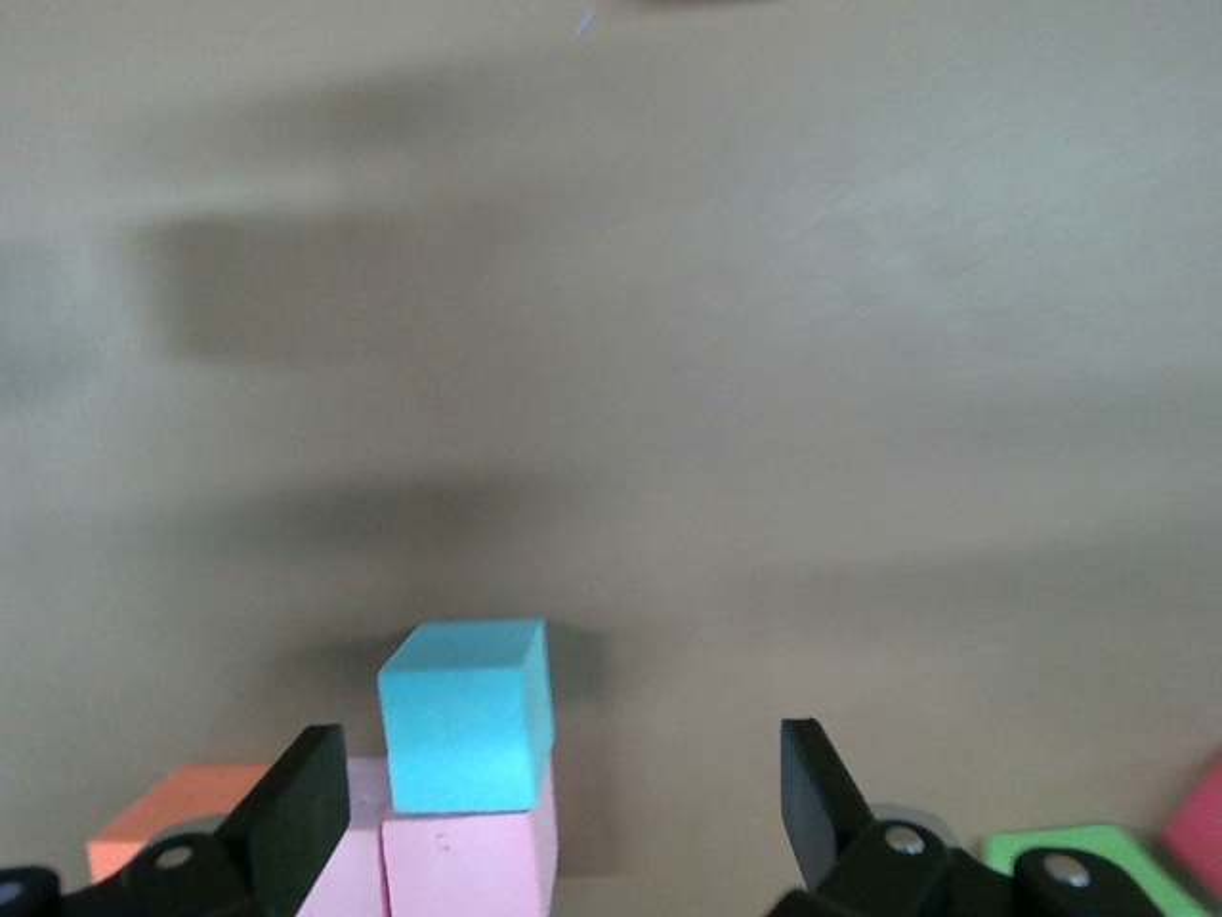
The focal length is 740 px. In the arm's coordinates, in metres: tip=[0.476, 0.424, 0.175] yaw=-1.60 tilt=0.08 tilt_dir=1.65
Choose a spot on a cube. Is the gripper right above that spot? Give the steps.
Cube: at (1194, 830)
Where the gripper would land: (621, 542)
Offset right in the image ~ 0.260 m
Offset up in the image ~ -0.128 m
Image right, in the arm's axes = (cos(yaw), sin(yaw)) = (cos(-1.60), sin(-1.60)) = (-0.029, -1.000)
Image up, in the arm's axes = (-sin(yaw), cos(yaw)) = (1.000, -0.029)
Move = offset right * image right + offset up * image up = 0.260 * (-0.029, -1.000) + (-0.128) * (1.000, -0.029) = (-0.136, -0.256) m
Target = tip + move = (0.476, 0.424) + (-0.136, -0.256) = (0.340, 0.168) m
Distance to move = sqrt((-0.136)**2 + (-0.256)**2) = 0.290 m
Lined up (within 0.02 m)? 0.290 >= 0.02, so no
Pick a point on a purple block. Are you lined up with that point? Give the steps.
Purple block: at (451, 864)
Where the gripper would land: (621, 542)
Offset right in the image ~ -0.066 m
Offset up in the image ~ -0.123 m
Image right, in the arm's axes = (cos(yaw), sin(yaw)) = (cos(-1.60), sin(-1.60)) = (-0.029, -1.000)
Image up, in the arm's axes = (-sin(yaw), cos(yaw)) = (1.000, -0.029)
Move = offset right * image right + offset up * image up = -0.066 * (-0.029, -1.000) + (-0.123) * (1.000, -0.029) = (-0.121, 0.070) m
Target = tip + move = (0.476, 0.424) + (-0.121, 0.070) = (0.355, 0.494) m
Distance to move = sqrt((-0.121)**2 + 0.070**2) = 0.140 m
Lined up (within 0.02 m)? 0.140 >= 0.02, so no
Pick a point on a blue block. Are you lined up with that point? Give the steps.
Blue block: at (464, 688)
Where the gripper would land: (621, 542)
Offset right in the image ~ -0.058 m
Offset up in the image ~ -0.046 m
Image right, in the arm's axes = (cos(yaw), sin(yaw)) = (cos(-1.60), sin(-1.60)) = (-0.029, -1.000)
Image up, in the arm's axes = (-sin(yaw), cos(yaw)) = (1.000, -0.029)
Move = offset right * image right + offset up * image up = -0.058 * (-0.029, -1.000) + (-0.046) * (1.000, -0.029) = (-0.044, 0.059) m
Target = tip + move = (0.476, 0.424) + (-0.044, 0.059) = (0.432, 0.483) m
Distance to move = sqrt((-0.044)**2 + 0.059**2) = 0.074 m
Lined up (within 0.02 m)? 0.074 >= 0.02, so no
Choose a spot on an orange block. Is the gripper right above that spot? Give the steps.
Orange block: at (201, 791)
Where the gripper would land: (621, 542)
Offset right in the image ~ -0.199 m
Offset up in the image ~ -0.117 m
Image right, in the arm's axes = (cos(yaw), sin(yaw)) = (cos(-1.60), sin(-1.60)) = (-0.029, -1.000)
Image up, in the arm's axes = (-sin(yaw), cos(yaw)) = (1.000, -0.029)
Move = offset right * image right + offset up * image up = -0.199 * (-0.029, -1.000) + (-0.117) * (1.000, -0.029) = (-0.111, 0.202) m
Target = tip + move = (0.476, 0.424) + (-0.111, 0.202) = (0.365, 0.626) m
Distance to move = sqrt((-0.111)**2 + 0.202**2) = 0.230 m
Lined up (within 0.02 m)? 0.230 >= 0.02, so no
